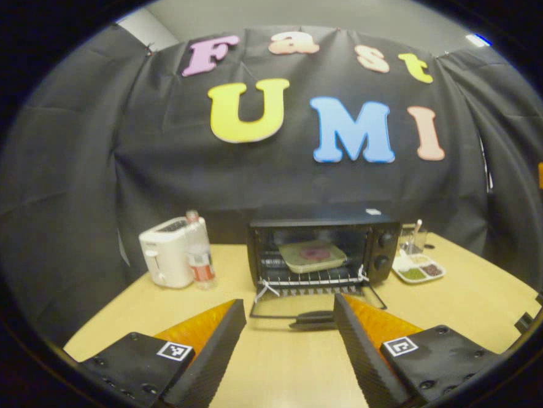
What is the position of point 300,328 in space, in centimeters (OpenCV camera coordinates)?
(5.4, 28.1, 31.6)

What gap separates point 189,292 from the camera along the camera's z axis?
1.537 feet

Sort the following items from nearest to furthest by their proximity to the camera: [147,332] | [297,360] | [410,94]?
[297,360]
[147,332]
[410,94]

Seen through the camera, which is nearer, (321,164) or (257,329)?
(257,329)

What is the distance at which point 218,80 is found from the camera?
2.402 ft

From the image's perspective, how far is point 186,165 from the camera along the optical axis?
76.3cm

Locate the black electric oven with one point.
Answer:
(384, 250)

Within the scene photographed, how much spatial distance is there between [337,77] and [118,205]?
1255 millimetres

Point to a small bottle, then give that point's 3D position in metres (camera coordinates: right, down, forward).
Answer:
(198,257), at (-0.190, 0.155, 0.463)

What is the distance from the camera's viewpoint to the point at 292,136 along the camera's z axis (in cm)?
73.8

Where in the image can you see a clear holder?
(411,236)

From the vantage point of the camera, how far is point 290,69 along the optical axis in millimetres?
698

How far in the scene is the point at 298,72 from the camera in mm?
697

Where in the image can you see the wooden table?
(466,297)

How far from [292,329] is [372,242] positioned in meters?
0.284

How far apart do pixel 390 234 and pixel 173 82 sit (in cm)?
117.7

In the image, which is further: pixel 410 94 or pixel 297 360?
pixel 410 94

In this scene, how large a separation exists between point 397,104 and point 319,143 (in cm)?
48.6

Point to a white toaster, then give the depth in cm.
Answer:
(165, 258), 45.4 cm

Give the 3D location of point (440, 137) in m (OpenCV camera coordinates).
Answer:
(0.853, -0.400, 0.664)

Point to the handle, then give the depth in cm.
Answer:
[313,321], 31.6 cm

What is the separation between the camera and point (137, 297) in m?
0.404

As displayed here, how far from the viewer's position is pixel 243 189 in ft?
2.559
